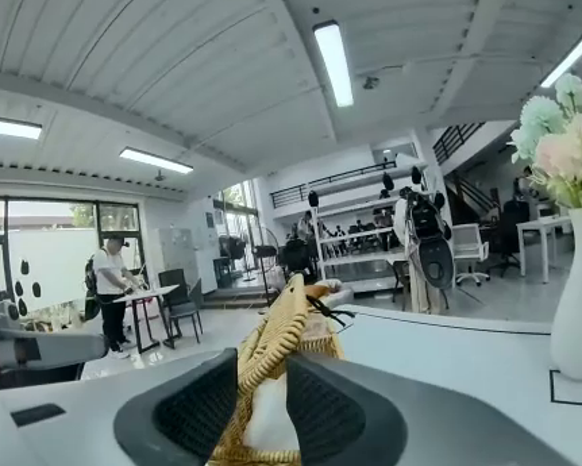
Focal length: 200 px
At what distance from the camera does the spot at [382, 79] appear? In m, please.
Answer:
2.319 m
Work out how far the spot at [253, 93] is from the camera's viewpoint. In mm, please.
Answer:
2262 mm
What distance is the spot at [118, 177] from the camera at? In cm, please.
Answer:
307.2 cm
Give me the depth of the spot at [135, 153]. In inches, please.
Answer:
82.8 in
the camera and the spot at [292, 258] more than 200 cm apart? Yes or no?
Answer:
Yes
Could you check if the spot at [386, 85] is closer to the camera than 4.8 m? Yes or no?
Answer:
Yes
